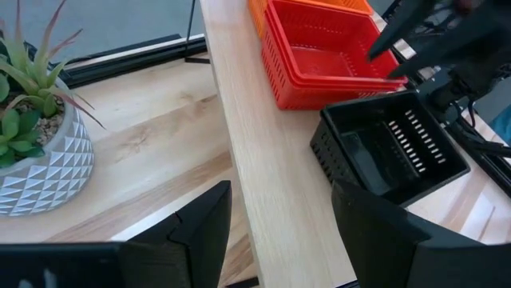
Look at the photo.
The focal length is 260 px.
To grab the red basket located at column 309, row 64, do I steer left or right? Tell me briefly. Right, judging by the image.
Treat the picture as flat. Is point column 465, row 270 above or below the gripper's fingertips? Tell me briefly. Point column 465, row 270 appears below the gripper's fingertips in the picture.
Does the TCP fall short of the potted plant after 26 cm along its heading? no
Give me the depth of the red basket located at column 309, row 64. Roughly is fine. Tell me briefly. 35 cm or so.
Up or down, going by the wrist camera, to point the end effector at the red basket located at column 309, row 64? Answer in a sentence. The gripper should go up.
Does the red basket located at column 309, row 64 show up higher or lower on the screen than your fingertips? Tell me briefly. In the picture, the red basket located at column 309, row 64 appears higher than the fingertips.
